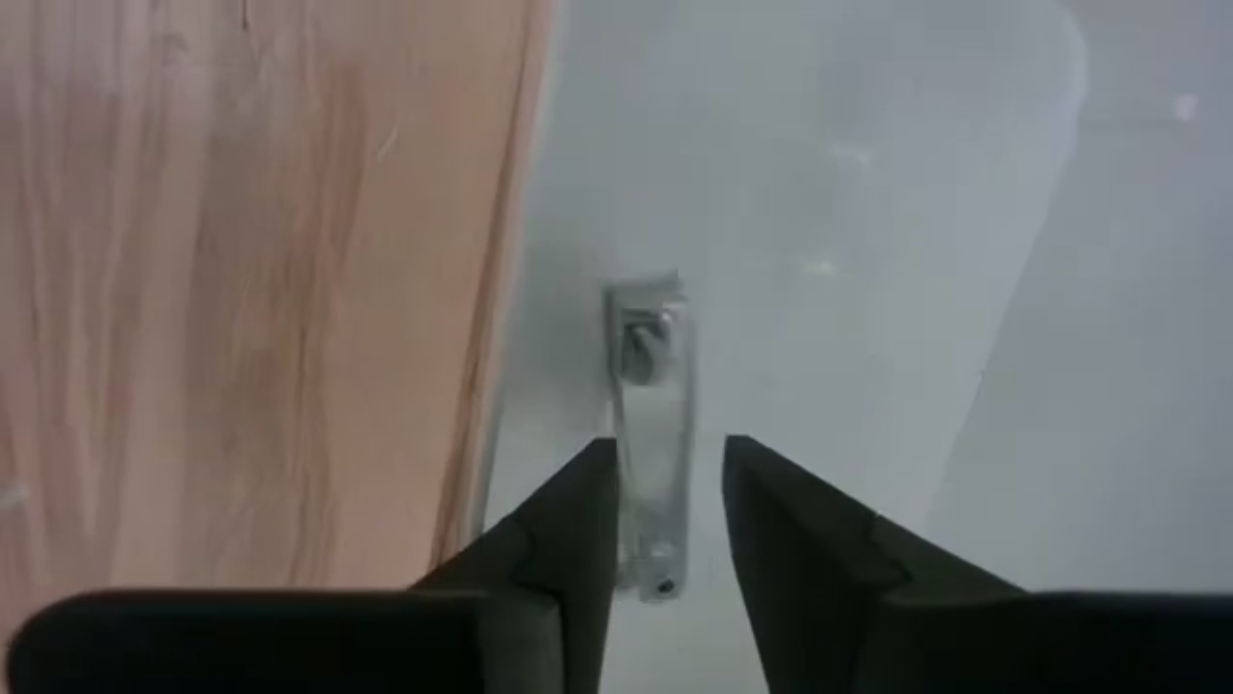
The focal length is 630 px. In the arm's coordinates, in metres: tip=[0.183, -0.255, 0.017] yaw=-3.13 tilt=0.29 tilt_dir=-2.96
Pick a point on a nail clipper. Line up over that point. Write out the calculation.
Nail clipper: at (648, 434)
Spot straight below the gripper: (631, 403)
Error right in the image ≈ 0.004 m
Error up in the image ≈ -0.009 m
Image right, in the arm's axes = (cos(yaw), sin(yaw)) = (cos(-3.13), sin(-3.13)) = (-1.000, -0.012)
Image up, in the arm's axes = (-sin(yaw), cos(yaw)) = (0.012, -1.000)
Move = error right × image right + error up × image up = 0.004 × (-1.000, -0.012) + (-0.009) × (0.012, -1.000) = (-0.004, 0.009) m
Goal = tip + move = (0.183, -0.255) + (-0.004, 0.009) = (0.179, -0.246) m
Length of the move = √((-0.004)² + 0.009²) = 0.010 m
Lined up before moving (within 0.02 m)? 0.010 < 0.02, so yes
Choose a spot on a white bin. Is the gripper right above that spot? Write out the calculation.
White bin: at (869, 230)
Spot straight below the gripper: (631, 403)
Error right in the image ≈ 0.054 m
Error up in the image ≈ 0.035 m
Image right, in the arm's axes = (cos(yaw), sin(yaw)) = (cos(-3.13), sin(-3.13)) = (-1.000, -0.012)
Image up, in the arm's axes = (-sin(yaw), cos(yaw)) = (0.012, -1.000)
Move = error right × image right + error up × image up = 0.054 × (-1.000, -0.012) + 0.035 × (0.012, -1.000) = (-0.054, -0.036) m
Goal = tip + move = (0.183, -0.255) + (-0.054, -0.036) = (0.129, -0.291) m
Length of the move = √((-0.054)² + (-0.036)²) = 0.065 m
Lined up (within 0.02 m)? 0.065 ≥ 0.02, so no
